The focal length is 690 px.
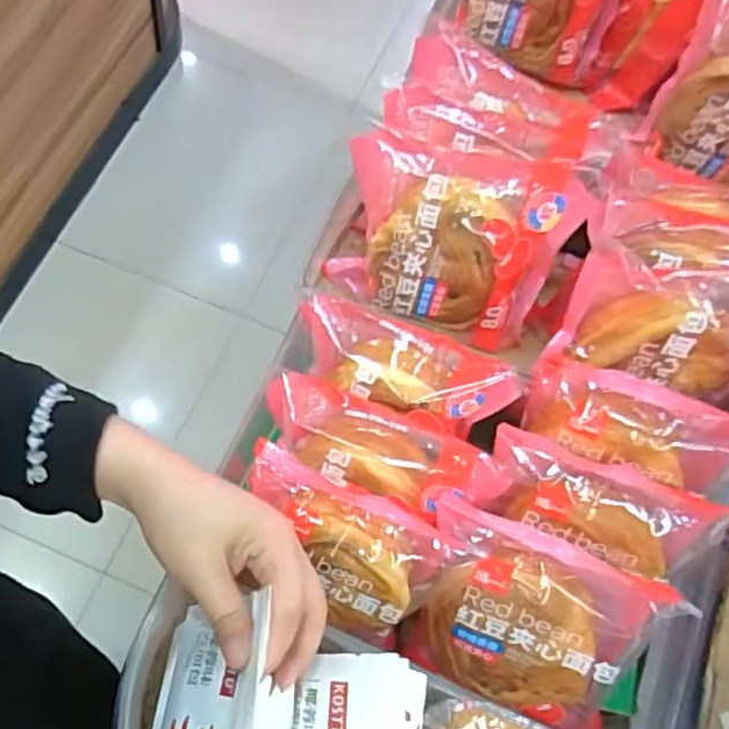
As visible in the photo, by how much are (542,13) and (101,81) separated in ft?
4.470

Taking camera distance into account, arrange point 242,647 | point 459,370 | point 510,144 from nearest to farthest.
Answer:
1. point 242,647
2. point 459,370
3. point 510,144

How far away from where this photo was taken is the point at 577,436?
42.3cm

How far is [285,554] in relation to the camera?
0.991 feet

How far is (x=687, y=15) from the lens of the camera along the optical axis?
1.917 feet

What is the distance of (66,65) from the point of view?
1563mm

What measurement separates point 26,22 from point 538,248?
1324 millimetres

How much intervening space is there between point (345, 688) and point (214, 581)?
0.090 meters

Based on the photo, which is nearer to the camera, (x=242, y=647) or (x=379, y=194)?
(x=242, y=647)

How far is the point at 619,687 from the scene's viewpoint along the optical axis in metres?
0.417

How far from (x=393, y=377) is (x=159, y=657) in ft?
0.762

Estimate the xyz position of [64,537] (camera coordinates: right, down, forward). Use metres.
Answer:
(-0.561, 0.321, 1.168)

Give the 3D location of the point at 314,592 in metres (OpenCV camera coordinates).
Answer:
(-0.026, 0.112, 0.319)

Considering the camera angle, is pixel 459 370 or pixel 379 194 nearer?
pixel 459 370

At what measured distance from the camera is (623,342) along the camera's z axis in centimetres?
45.5

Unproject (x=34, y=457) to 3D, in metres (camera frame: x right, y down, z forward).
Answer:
(-0.157, 0.044, 0.303)

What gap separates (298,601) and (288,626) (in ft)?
0.041

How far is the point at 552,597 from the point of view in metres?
0.375

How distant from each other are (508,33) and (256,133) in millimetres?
1275

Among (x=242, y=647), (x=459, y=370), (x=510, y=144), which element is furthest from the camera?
(x=510, y=144)

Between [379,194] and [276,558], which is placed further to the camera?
[379,194]

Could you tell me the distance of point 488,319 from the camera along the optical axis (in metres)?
0.499

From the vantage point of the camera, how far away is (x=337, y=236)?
0.562 metres
